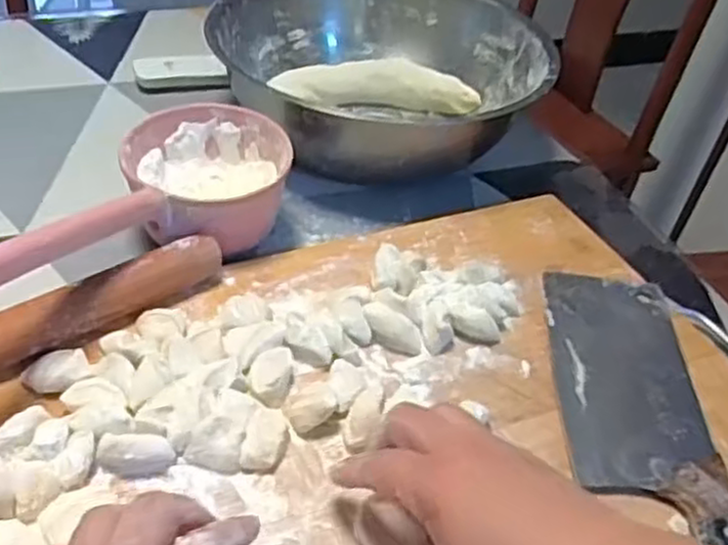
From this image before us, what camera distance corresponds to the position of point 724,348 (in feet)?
1.830

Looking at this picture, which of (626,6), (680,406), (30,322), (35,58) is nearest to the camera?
(30,322)

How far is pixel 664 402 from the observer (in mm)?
489

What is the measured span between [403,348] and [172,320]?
0.146 meters

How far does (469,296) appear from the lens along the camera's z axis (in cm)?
51.4

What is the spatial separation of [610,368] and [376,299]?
156 mm

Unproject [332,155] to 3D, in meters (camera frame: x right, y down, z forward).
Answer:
(-0.026, -0.093, 0.605)

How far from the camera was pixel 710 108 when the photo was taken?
1444 mm

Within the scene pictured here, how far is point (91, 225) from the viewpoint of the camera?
1.388 feet

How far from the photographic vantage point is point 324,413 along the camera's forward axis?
1.419 feet

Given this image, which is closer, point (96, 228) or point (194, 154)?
point (96, 228)

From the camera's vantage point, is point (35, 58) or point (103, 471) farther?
point (35, 58)

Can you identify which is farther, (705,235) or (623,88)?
(705,235)

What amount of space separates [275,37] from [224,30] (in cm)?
8.8

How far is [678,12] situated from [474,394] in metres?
1.004

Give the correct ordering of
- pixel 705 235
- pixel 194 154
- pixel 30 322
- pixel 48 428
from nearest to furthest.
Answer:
pixel 48 428 < pixel 30 322 < pixel 194 154 < pixel 705 235

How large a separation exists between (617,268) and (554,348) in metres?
0.114

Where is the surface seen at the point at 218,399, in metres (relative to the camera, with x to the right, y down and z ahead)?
(-0.081, 0.071, 0.426)

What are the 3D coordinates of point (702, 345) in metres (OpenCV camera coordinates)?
(0.231, 0.049, 0.543)

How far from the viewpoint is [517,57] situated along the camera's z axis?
718mm

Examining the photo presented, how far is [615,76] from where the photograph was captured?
139.0 cm

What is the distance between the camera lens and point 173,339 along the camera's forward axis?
1.479ft

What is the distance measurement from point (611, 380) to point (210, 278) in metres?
0.266
